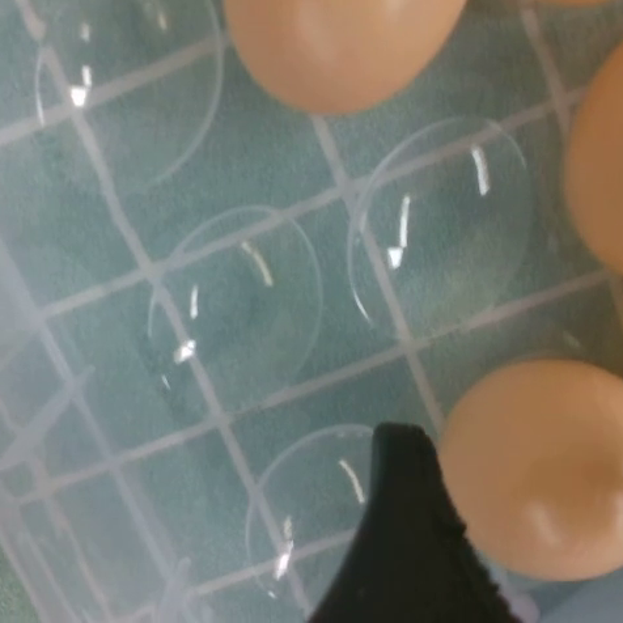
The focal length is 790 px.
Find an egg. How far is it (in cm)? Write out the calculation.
Location: (558, 462)
Edges: (514, 365), (606, 571)
Size in pixels = √((606 − 514)² + (571 − 365)²) = 226 px
Physical size ≈ 4.2 cm
Depth = focal length × physical size ÷ size in pixels = 790 × 4.2 ÷ 226 = 14.7 cm
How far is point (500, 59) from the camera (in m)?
0.167
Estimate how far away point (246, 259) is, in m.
0.179
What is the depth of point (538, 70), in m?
0.167
